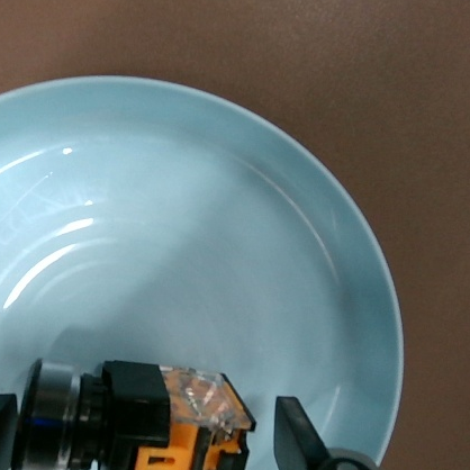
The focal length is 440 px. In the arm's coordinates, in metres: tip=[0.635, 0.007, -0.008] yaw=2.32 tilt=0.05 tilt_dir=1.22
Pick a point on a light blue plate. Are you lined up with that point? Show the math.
Light blue plate: pixel (83, 222)
Where the gripper would land: (146, 420)
Error right in the image: about -0.017 m
Error up in the image: about 0.076 m
Image right, in the arm's axes = (cos(yaw), sin(yaw)) = (cos(2.32), sin(2.32)) = (-0.681, 0.732)
Image up, in the arm's axes = (-sin(yaw), cos(yaw)) = (-0.732, -0.681)
Move = error right * image right + error up * image up = -0.017 * (-0.681, 0.732) + 0.076 * (-0.732, -0.681) = (-0.044, -0.064) m
New position = tip + move = (0.635, 0.007) + (-0.044, -0.064) = (0.591, -0.057) m
Length of the move = sqrt((-0.044)^2 + (-0.064)^2) = 0.078 m
Lined up (within 0.02 m)? 0.078 >= 0.02, so no
